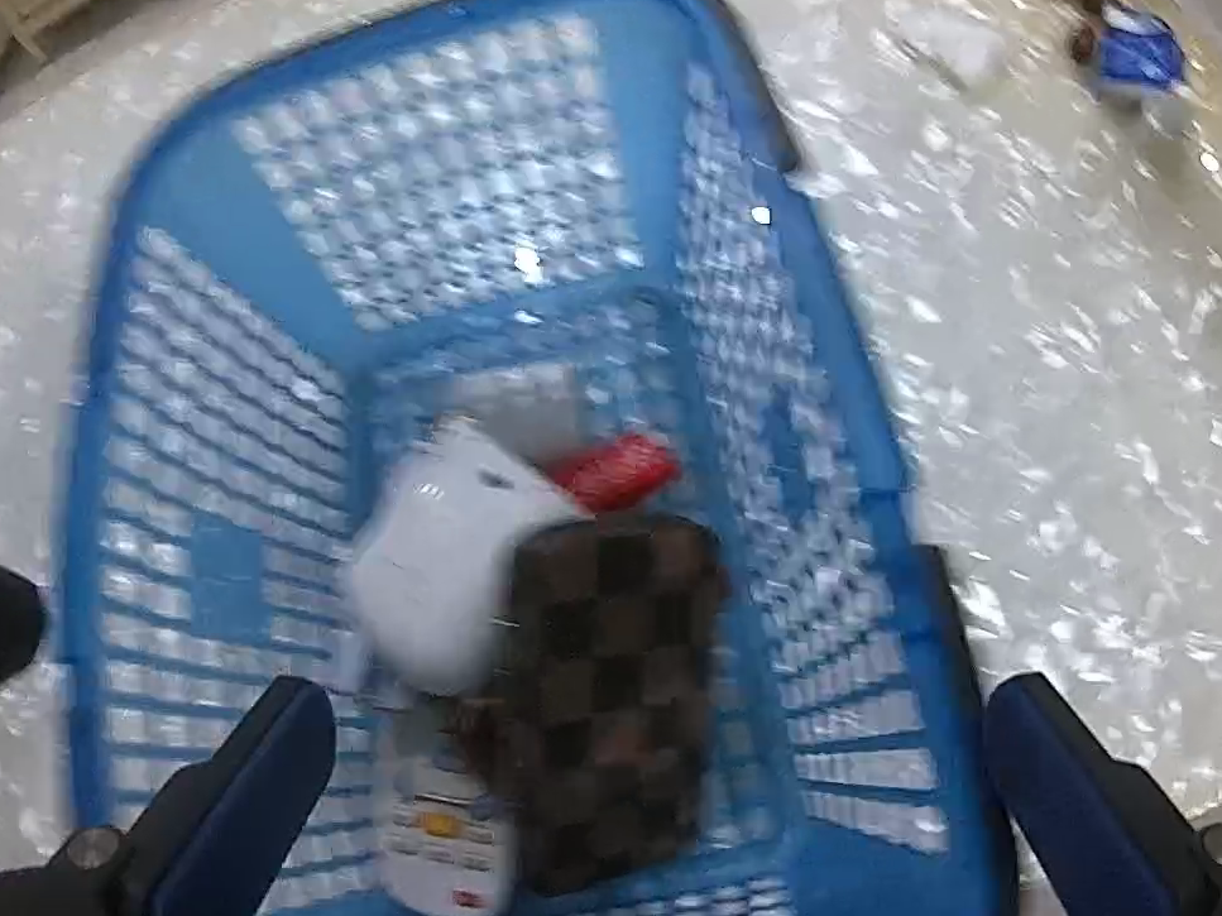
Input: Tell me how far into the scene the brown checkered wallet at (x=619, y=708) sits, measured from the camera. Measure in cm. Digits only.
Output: 19.7
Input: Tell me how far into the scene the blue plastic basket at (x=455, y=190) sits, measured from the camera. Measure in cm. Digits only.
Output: 26.2
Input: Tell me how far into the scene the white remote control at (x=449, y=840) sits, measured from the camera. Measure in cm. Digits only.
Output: 22.8
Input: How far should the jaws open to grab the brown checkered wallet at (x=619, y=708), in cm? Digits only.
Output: 7.1
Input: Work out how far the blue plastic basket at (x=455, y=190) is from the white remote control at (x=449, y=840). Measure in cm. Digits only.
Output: 22.7
